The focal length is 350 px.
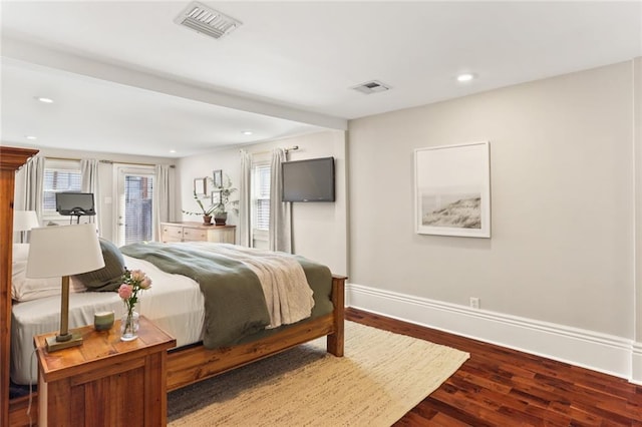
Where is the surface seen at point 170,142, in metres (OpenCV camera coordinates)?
(-2.56, -1.20, 5.88)

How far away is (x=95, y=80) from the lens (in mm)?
2588

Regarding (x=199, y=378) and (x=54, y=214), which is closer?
(x=199, y=378)

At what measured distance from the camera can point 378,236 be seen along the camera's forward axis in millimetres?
4246

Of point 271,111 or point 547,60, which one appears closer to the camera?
point 547,60

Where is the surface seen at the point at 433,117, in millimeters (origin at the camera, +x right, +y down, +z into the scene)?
(1210, -1027, 3721)

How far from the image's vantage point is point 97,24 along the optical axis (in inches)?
81.4

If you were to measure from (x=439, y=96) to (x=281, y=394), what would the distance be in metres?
3.05

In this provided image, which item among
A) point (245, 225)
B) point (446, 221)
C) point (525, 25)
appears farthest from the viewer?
point (245, 225)

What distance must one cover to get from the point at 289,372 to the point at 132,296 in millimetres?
1408

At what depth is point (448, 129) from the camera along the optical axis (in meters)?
3.62

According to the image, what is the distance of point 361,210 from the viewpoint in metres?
4.43

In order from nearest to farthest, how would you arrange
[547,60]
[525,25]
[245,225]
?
[525,25] < [547,60] < [245,225]

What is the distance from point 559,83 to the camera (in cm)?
295

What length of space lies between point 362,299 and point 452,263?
129 cm

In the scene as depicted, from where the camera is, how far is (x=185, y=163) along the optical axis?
766 cm

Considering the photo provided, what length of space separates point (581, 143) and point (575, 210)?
21.8 inches

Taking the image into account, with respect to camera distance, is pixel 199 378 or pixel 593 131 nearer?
pixel 199 378

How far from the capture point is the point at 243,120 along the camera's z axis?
170 inches

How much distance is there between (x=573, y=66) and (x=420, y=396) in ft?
9.13

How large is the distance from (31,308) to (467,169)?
356 cm

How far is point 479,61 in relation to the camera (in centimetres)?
265

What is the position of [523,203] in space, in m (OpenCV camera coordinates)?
(1.84, -0.09, 3.16)
